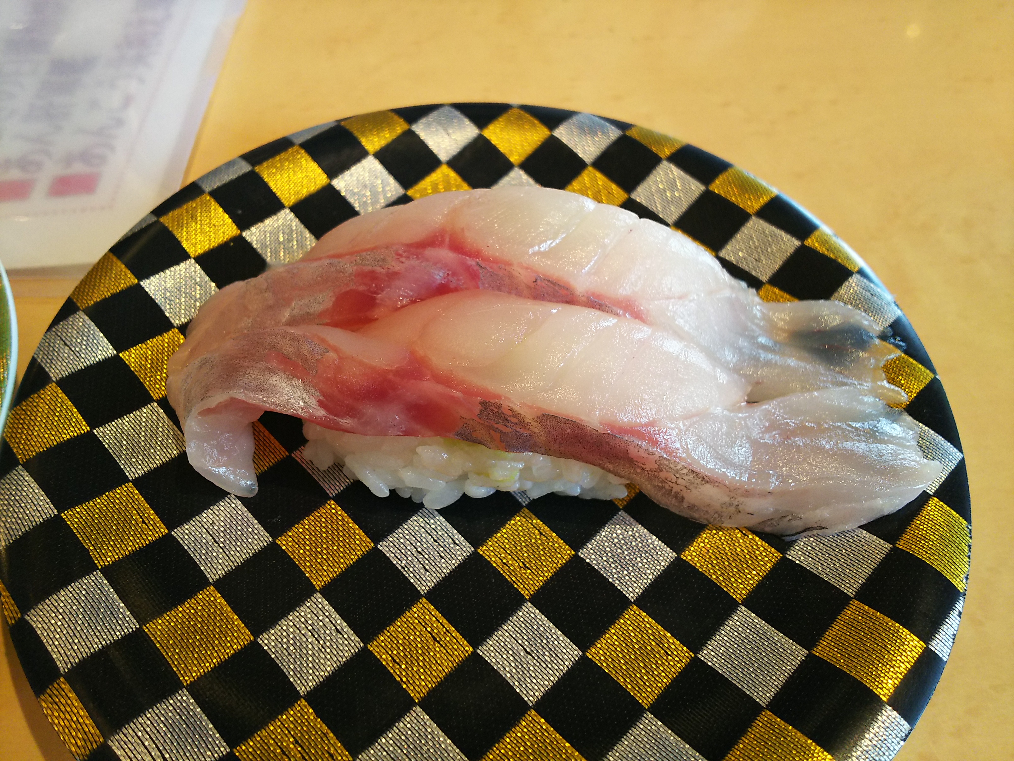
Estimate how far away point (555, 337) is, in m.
0.107
